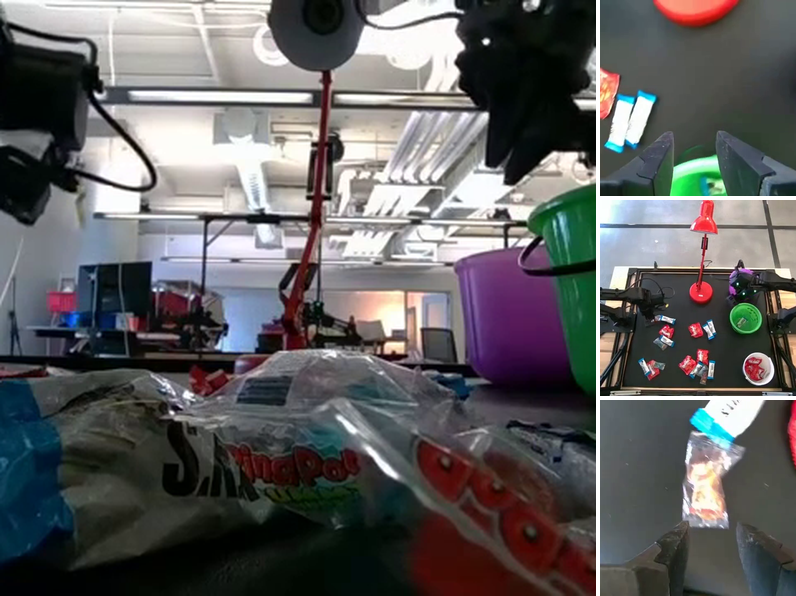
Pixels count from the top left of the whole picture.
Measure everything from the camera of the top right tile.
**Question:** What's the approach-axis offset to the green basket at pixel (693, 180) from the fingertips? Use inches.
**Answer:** 5.1

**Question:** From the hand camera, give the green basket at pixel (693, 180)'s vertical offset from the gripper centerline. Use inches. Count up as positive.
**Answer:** -5.7

